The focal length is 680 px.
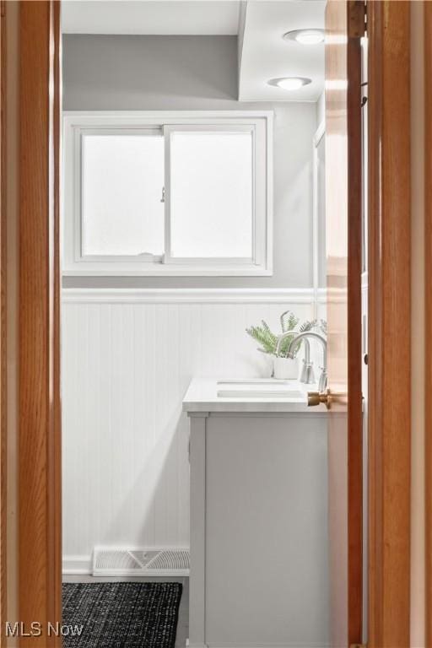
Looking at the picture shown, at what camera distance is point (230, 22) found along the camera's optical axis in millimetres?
3170

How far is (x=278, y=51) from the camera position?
2.69 meters

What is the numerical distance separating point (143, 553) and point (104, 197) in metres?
1.78

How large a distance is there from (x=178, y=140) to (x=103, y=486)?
1767 mm

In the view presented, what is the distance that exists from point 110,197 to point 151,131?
0.39m

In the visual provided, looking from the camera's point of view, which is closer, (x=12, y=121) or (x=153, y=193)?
(x=12, y=121)

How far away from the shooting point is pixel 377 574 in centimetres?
144

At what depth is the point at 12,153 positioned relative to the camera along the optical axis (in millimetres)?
1428

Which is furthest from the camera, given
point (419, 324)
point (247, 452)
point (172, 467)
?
point (172, 467)

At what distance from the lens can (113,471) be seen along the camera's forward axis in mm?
3314

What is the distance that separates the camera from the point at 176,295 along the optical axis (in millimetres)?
3336

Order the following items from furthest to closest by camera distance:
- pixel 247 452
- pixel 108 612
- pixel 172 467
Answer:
pixel 172 467
pixel 108 612
pixel 247 452

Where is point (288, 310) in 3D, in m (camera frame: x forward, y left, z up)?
(3.36, -0.36, 0.07)

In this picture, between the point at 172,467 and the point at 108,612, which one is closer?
the point at 108,612

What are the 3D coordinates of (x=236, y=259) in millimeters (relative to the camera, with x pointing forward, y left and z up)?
(3387, -104, 324)

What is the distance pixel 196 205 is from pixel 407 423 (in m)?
2.22

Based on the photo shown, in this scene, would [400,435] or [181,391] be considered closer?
[400,435]

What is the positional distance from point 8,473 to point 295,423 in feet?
3.70

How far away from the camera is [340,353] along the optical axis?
1.68 meters

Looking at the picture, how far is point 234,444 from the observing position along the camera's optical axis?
2277mm

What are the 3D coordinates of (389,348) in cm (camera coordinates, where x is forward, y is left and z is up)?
(142, -36, -5)

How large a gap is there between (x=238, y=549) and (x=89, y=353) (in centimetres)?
142

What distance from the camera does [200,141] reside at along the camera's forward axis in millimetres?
3434
